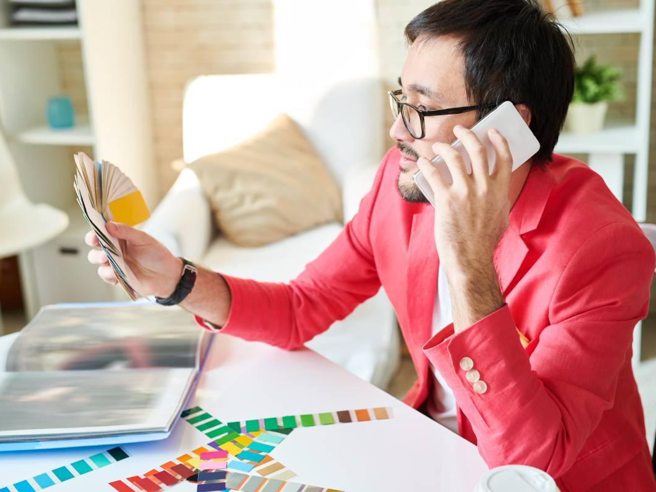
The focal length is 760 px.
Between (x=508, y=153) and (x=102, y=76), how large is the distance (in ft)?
7.46

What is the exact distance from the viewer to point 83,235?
2.99 meters

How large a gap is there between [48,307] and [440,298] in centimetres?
70

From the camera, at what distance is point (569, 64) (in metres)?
1.16

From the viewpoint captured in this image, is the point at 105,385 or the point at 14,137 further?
the point at 14,137

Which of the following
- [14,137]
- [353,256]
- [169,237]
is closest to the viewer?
[353,256]

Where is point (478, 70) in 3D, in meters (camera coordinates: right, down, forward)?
(0.22, -0.26, 1.11)

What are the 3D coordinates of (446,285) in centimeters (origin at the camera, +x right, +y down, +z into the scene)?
(20, 7, 127)

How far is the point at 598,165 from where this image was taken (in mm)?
2545

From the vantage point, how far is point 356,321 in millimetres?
2114

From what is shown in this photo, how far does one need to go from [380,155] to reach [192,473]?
2.18 m

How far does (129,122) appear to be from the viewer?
3107mm

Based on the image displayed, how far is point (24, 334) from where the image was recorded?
1.23m

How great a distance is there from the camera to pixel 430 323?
127 centimetres

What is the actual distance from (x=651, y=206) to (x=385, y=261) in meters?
1.96

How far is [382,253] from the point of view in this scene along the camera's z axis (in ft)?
4.50

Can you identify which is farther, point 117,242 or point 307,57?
point 307,57

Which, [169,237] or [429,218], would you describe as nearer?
[429,218]

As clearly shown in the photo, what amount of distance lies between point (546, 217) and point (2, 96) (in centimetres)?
248

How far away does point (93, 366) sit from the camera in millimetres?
1166

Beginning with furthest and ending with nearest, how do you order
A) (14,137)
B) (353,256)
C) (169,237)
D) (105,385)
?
1. (14,137)
2. (169,237)
3. (353,256)
4. (105,385)

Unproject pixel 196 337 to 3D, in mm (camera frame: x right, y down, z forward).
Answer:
(-215, 150, 1244)

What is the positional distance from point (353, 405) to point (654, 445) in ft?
1.81
